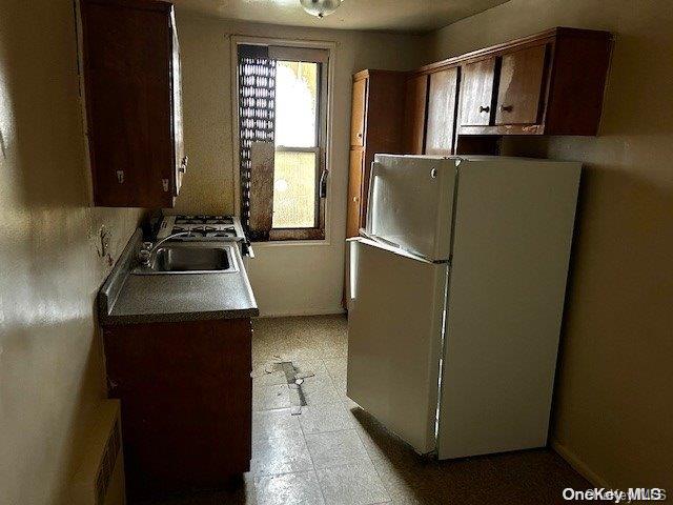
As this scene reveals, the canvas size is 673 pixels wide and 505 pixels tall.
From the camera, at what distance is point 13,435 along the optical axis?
102cm

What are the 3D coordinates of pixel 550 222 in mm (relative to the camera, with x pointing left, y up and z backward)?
(-984, 138, -2309)

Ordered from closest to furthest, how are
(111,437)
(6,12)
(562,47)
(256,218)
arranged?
(6,12), (111,437), (562,47), (256,218)

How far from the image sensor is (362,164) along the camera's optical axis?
3.89 m

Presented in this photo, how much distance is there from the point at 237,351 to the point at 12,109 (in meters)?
1.21

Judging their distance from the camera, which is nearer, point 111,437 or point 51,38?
point 51,38

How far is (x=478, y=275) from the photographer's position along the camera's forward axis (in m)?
2.28

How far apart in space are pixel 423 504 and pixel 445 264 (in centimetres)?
103

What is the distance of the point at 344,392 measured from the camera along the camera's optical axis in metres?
3.06

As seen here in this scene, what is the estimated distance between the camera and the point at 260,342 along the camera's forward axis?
3775mm

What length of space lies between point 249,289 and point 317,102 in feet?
7.71

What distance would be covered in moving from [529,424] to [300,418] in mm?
1188

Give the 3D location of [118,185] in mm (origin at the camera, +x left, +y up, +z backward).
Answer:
(814, 249, -1874)

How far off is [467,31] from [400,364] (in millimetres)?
2314

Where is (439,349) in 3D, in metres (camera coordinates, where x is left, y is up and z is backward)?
(-0.47, -0.45, -2.30)

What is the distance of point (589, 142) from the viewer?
2.29 meters

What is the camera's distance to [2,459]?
960 mm

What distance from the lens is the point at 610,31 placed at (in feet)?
7.02

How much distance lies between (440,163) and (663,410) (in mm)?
1296

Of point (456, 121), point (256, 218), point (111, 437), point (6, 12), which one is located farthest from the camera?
point (256, 218)

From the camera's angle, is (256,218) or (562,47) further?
(256,218)

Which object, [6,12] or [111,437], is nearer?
[6,12]

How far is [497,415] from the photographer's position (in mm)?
2445
